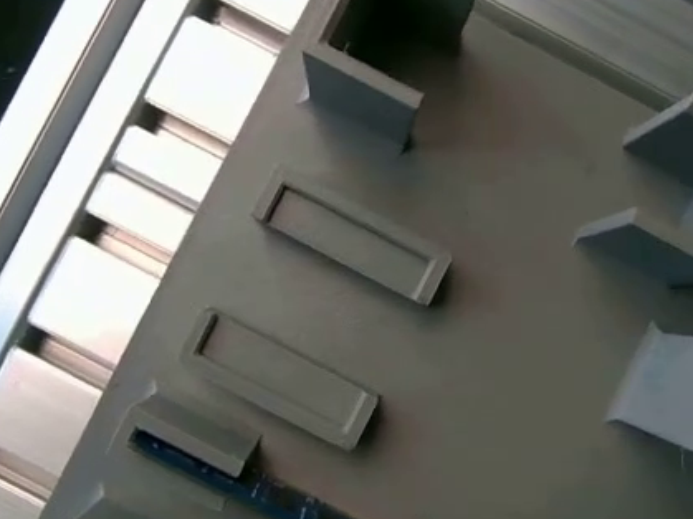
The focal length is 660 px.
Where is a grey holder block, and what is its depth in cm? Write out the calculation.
Position in the image: (298, 207)
Edges: (265, 189), (440, 282)
Span in the image = sqrt((440 - 265)^2 + (282 - 189)^2) = 198 px
Actual span: about 5.7 cm
Distance from the camera = focal length * actual span / span in the image = 660 * 5.7 / 198 = 19.0 cm
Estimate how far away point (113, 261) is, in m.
0.21
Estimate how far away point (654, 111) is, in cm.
20.2
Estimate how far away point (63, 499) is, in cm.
20.1
